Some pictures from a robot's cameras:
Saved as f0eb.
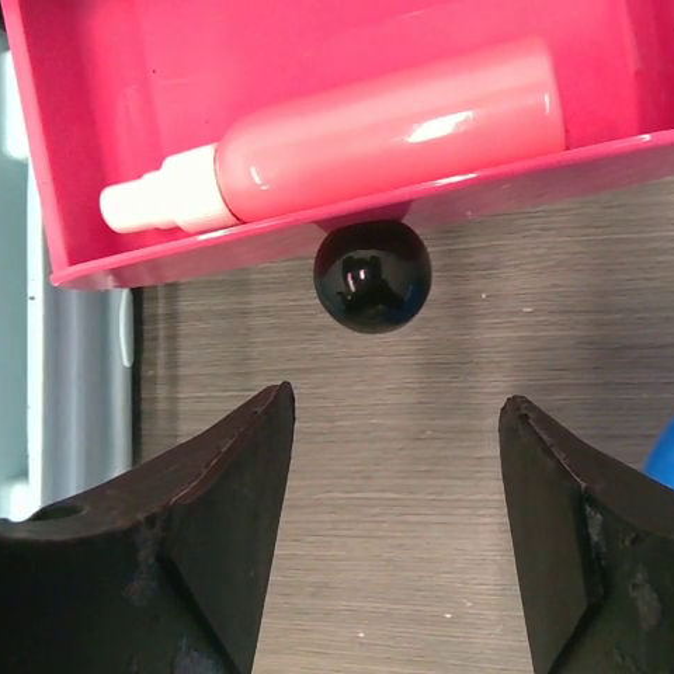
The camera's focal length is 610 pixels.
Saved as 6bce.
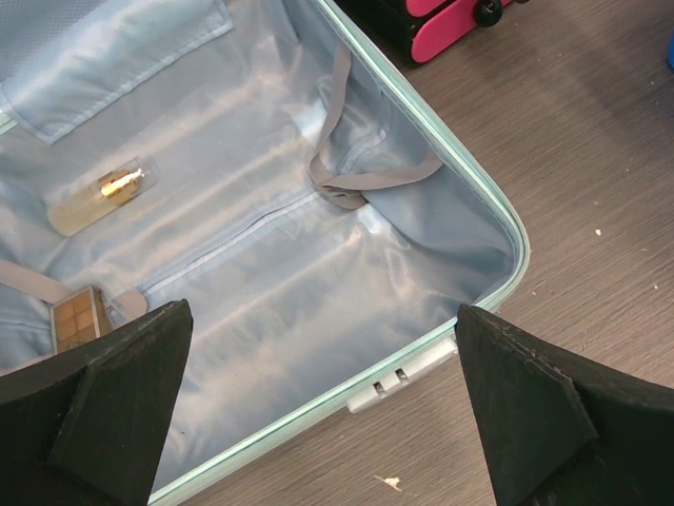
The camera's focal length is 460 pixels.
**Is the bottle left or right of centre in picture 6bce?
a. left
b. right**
a

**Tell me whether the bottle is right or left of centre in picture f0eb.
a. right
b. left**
a

